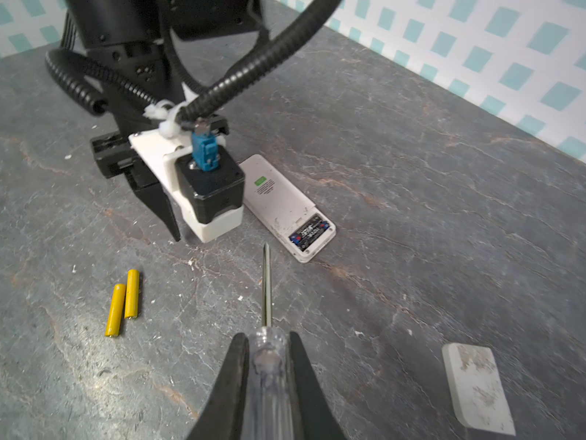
In this image, the depth of the point at (x=76, y=59) is roughly 0.12 m.
Checking the point at (x=495, y=243) against the point at (x=51, y=391), the farther from the camera turns out to be the point at (x=495, y=243).
The point at (x=542, y=330) sits 0.26 m from the camera.
